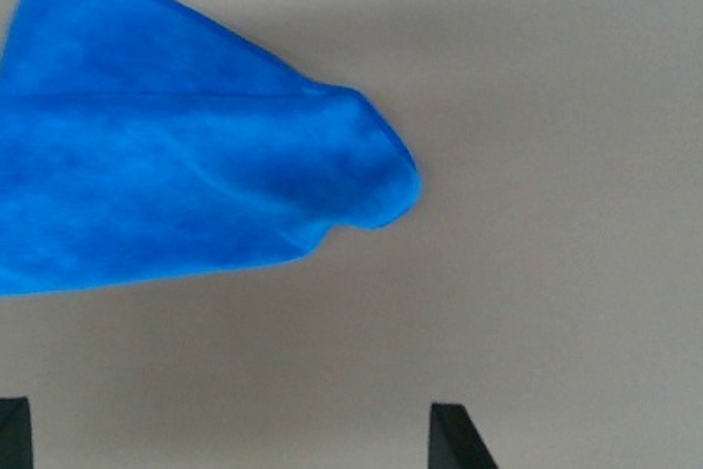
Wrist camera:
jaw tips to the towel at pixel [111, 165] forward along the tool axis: 0.242 meters
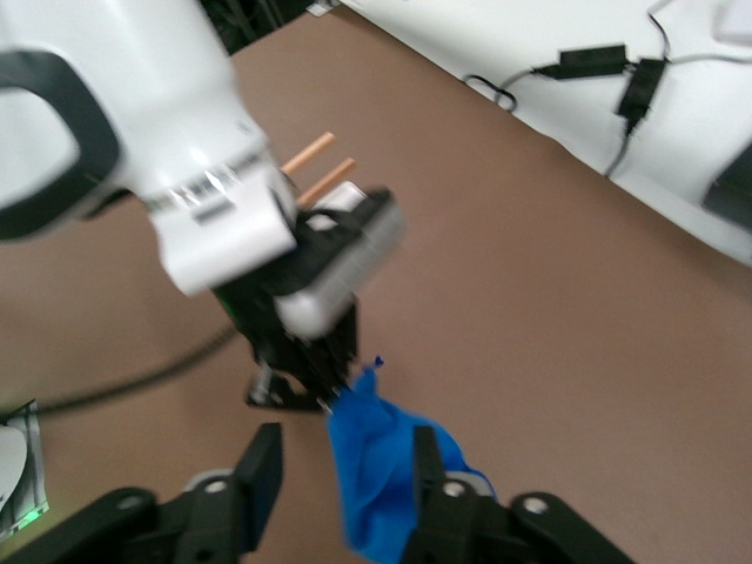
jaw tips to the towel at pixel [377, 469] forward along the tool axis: 0.100 meters
